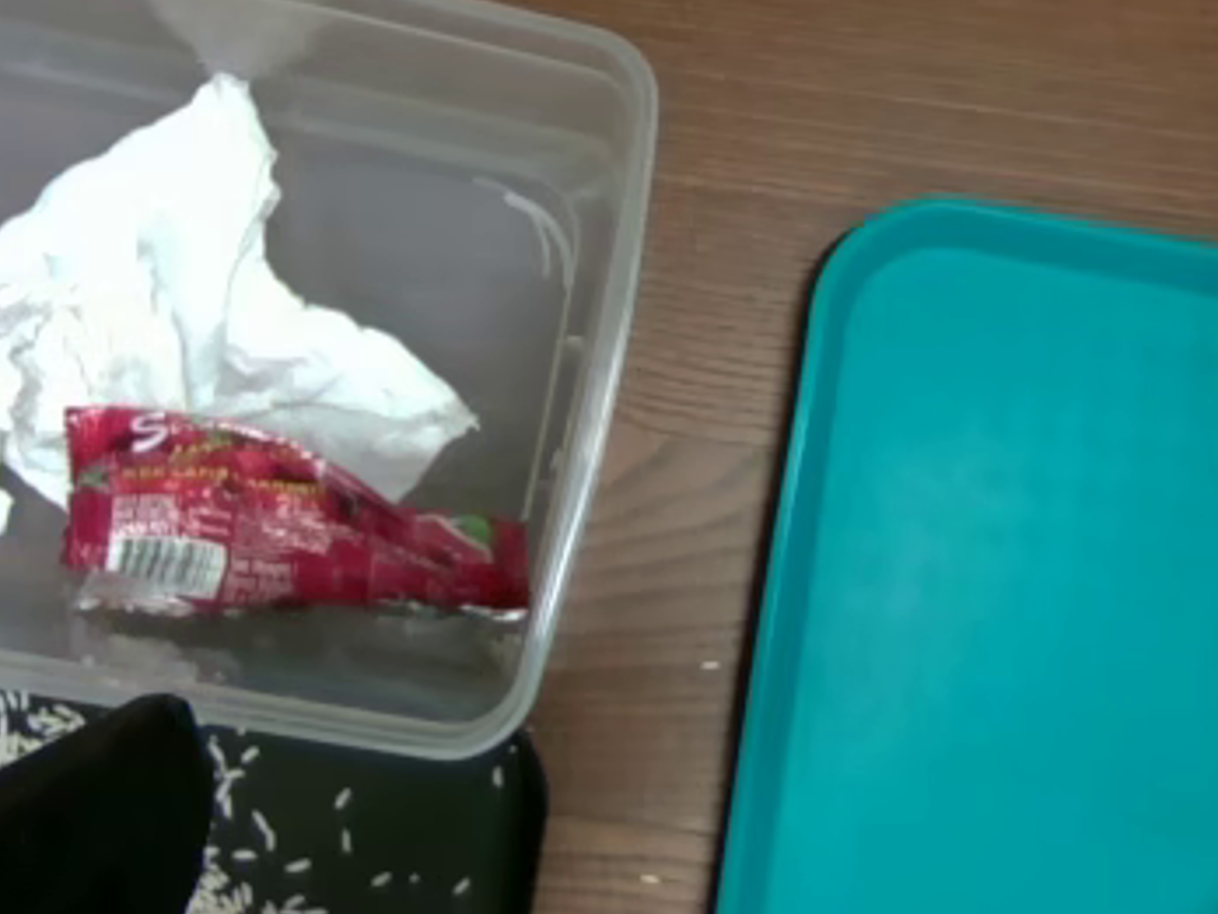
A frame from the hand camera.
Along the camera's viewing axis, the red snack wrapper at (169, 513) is 12.8 inches out.
